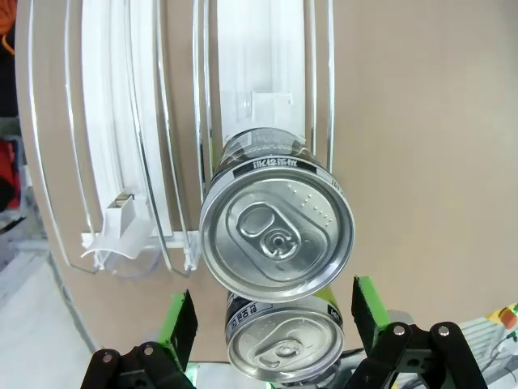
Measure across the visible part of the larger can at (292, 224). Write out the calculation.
Physical span: about 5.4 cm
Edges: (208, 192), (351, 247)
Apparent span = sqrt((351 - 208)^2 + (247 - 192)^2) = 153 px
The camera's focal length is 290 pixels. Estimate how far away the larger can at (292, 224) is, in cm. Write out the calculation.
Distance from the camera = focal length * physical span / apparent span = 290 * 5.4 / 153 = 10.2 cm
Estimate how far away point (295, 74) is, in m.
0.212
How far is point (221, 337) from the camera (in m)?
0.316
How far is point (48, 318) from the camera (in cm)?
118.9
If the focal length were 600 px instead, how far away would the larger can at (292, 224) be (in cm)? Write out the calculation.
Distance from the camera = focal length * physical span / apparent span = 600 * 5.4 / 153 = 21.2 cm
